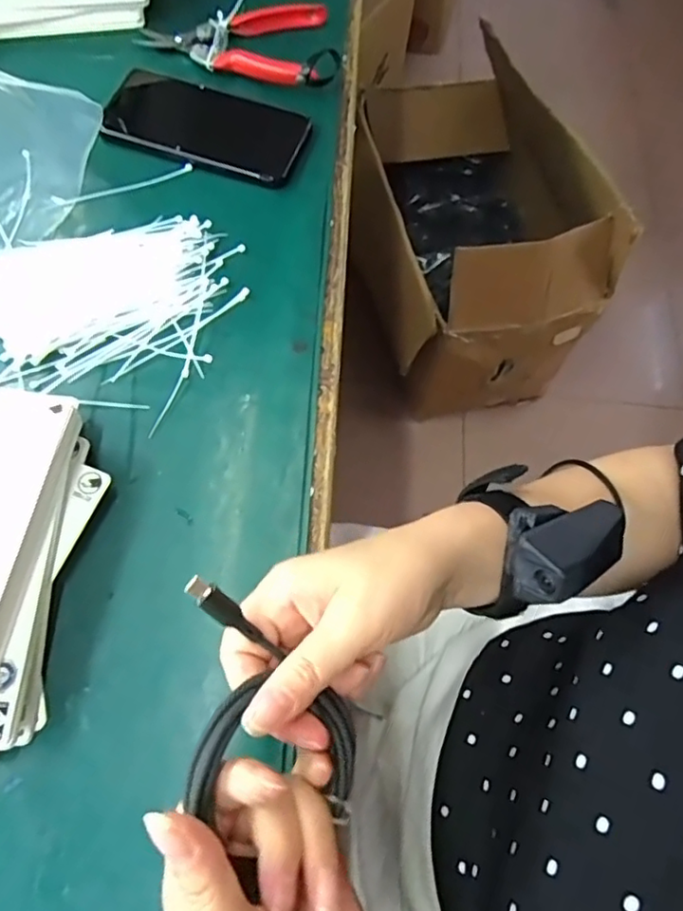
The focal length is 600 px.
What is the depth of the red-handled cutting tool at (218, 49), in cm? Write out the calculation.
Edge pixels: (136, 40), (337, 51)
Real size across the view ≈ 17.3 cm
Size in pixels = √((337 - 136)² + (51 - 40)²) = 201 px
Depth = focal length × real size / size in pixels = 600 × 17.3 / 201 = 51.6 cm
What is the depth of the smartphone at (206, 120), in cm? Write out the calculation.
Edge pixels: (111, 97), (300, 155)
Real size across the view ≈ 15.7 cm
Size in pixels = √((300 - 111)² + (155 - 97)²) = 198 px
Depth = focal length × real size / size in pixels = 600 × 15.7 / 198 = 47.6 cm
